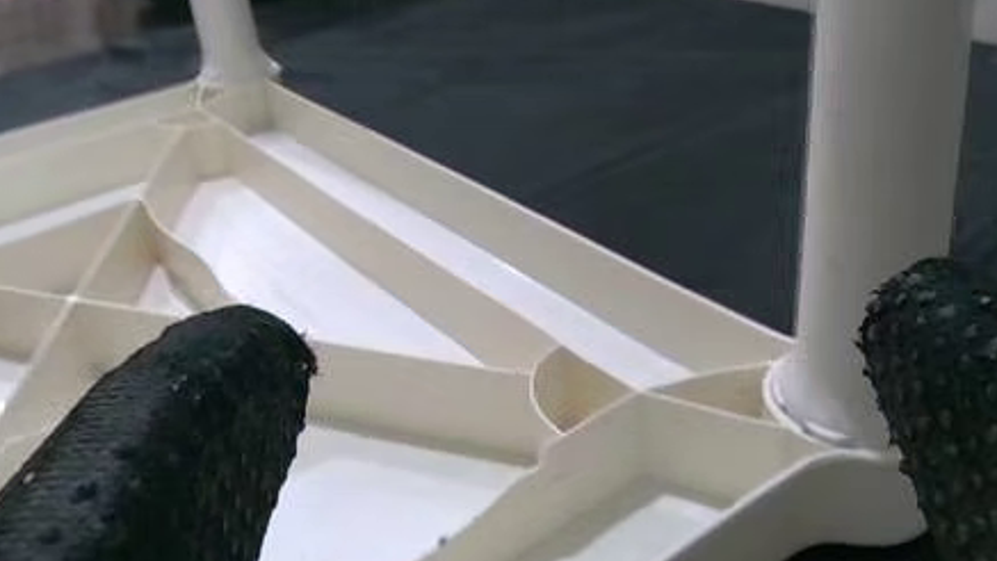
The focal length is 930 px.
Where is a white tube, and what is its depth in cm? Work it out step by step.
Location: (918, 12)
Endpoints: (816, 64), (966, 79)
Size in the image = √((966 − 816)² + (79 − 64)²) = 151 px
Actual size ≈ 3.8 cm
Distance = focal length × actual size / size in the image = 930 × 3.8 / 151 = 23.4 cm
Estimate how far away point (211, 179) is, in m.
0.553
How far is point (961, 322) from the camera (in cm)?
8.5
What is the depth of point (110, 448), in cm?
6.9
